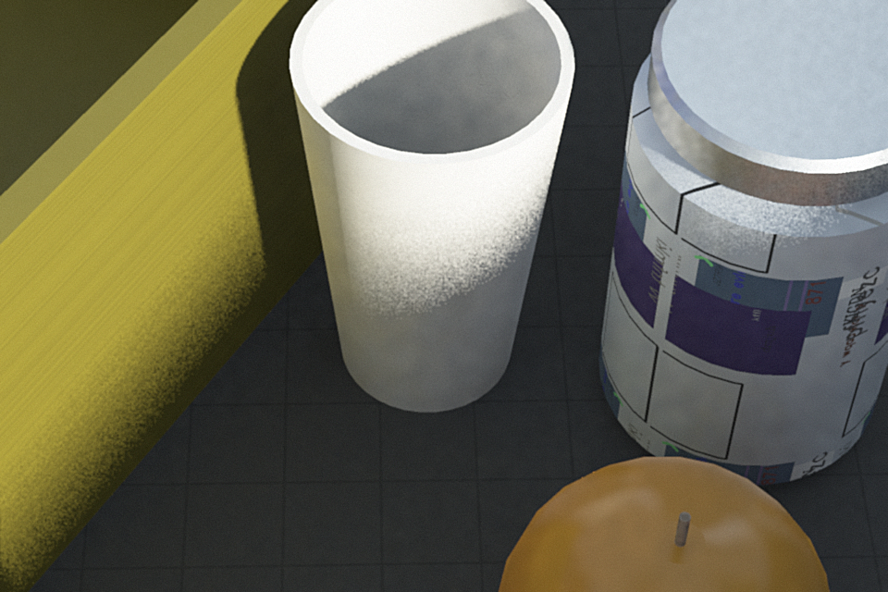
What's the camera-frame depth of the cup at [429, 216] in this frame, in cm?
49.5 centimetres
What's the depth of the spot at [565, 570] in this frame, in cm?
46.5 centimetres
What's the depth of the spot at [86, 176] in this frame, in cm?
46.8 centimetres
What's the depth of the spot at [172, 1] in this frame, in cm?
66.3 centimetres
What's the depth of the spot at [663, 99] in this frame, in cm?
47.5 centimetres
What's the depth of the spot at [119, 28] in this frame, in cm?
65.5 centimetres
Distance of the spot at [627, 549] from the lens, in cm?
46.2 centimetres
